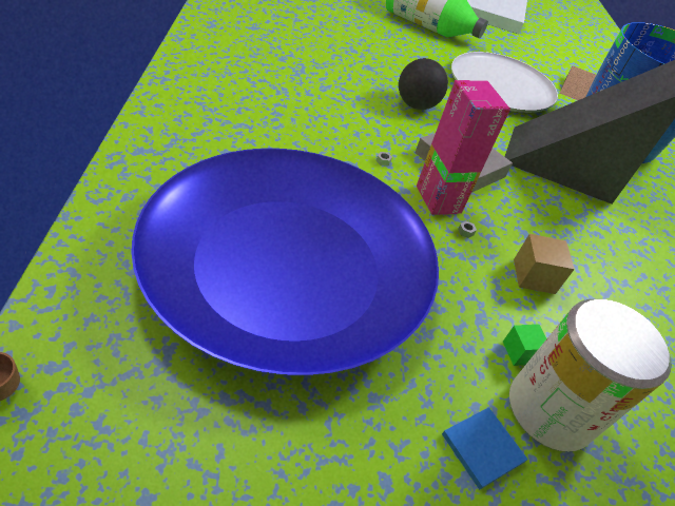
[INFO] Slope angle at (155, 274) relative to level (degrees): 33
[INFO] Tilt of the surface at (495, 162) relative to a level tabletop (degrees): 1
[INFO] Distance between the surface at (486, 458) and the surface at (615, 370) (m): 0.118
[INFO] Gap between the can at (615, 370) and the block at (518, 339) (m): 0.007
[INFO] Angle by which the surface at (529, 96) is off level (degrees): 0
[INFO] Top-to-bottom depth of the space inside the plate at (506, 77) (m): 0.010
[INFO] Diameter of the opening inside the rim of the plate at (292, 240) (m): 0.269
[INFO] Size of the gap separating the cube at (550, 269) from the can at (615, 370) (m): 0.098
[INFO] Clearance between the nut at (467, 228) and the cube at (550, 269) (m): 0.049
